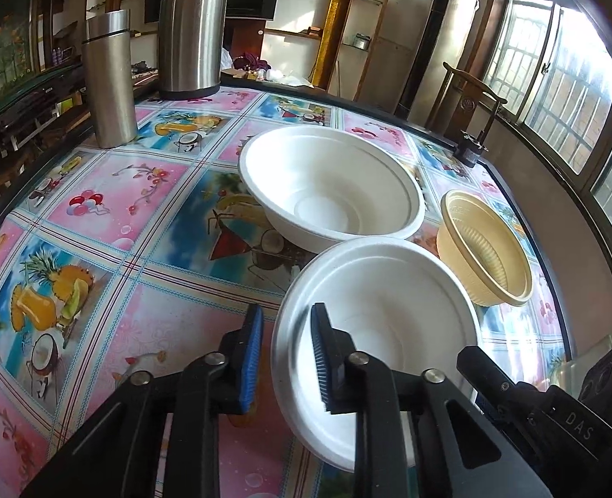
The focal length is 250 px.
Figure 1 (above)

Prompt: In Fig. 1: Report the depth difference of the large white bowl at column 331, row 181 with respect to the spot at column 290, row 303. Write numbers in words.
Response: Fourteen centimetres.

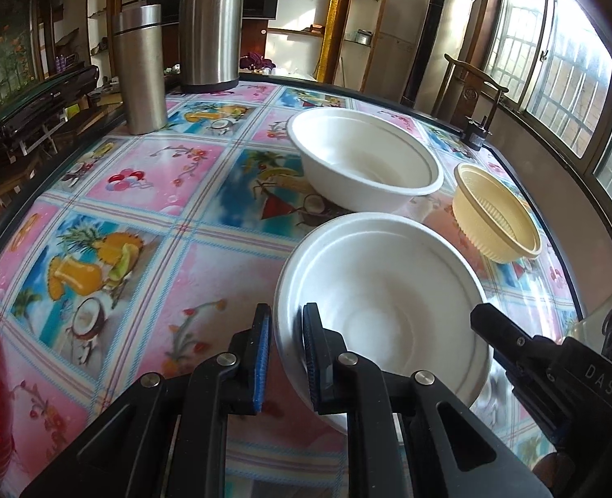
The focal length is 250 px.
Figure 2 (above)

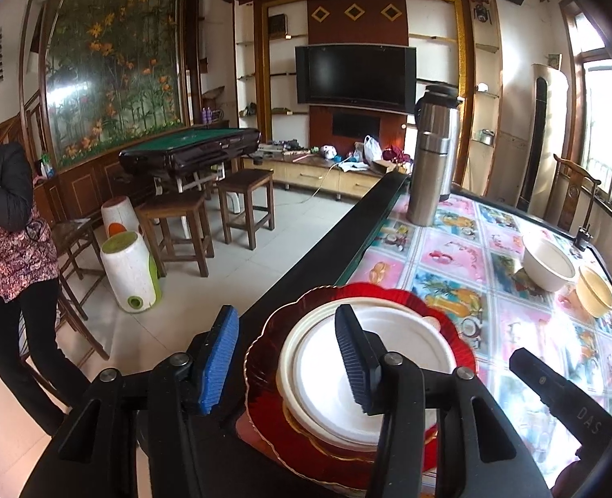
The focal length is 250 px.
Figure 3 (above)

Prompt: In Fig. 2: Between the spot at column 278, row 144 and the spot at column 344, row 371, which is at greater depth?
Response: The spot at column 278, row 144.

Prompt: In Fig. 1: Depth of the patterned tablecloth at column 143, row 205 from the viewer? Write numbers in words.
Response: Nineteen centimetres.

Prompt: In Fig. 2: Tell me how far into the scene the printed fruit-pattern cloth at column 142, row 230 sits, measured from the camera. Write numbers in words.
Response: Eighteen centimetres.

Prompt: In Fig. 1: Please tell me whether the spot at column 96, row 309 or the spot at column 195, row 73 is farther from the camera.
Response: The spot at column 195, row 73.

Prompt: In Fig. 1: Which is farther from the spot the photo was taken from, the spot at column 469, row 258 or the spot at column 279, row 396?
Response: The spot at column 469, row 258.

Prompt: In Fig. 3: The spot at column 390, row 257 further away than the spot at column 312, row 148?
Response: No.

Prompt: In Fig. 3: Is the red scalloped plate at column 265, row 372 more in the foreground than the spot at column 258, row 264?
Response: Yes.

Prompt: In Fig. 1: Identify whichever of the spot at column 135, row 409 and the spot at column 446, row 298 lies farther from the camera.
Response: The spot at column 446, row 298.

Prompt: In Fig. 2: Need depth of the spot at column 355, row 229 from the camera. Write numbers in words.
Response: Fourteen centimetres.

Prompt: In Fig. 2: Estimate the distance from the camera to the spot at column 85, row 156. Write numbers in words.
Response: Twenty-two centimetres.

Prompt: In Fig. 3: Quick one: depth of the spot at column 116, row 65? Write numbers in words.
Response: One hundred fifty-six centimetres.

